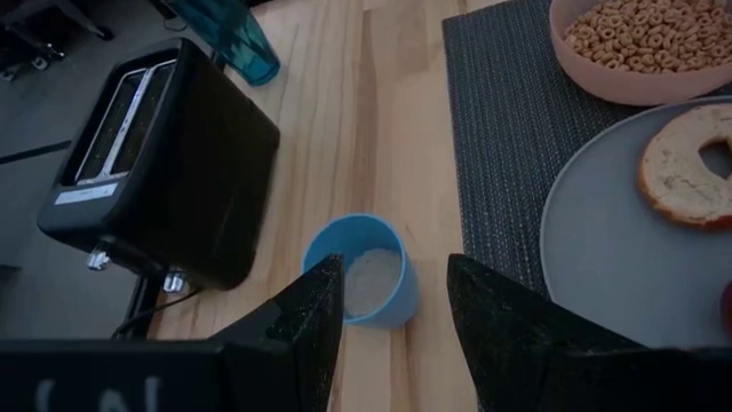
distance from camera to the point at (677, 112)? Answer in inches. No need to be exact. About 12 in
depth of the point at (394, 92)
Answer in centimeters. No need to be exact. About 46 cm
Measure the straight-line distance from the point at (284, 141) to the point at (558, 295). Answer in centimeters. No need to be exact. About 37 cm
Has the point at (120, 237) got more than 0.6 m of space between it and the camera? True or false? False
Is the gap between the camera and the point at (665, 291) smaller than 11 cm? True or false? False
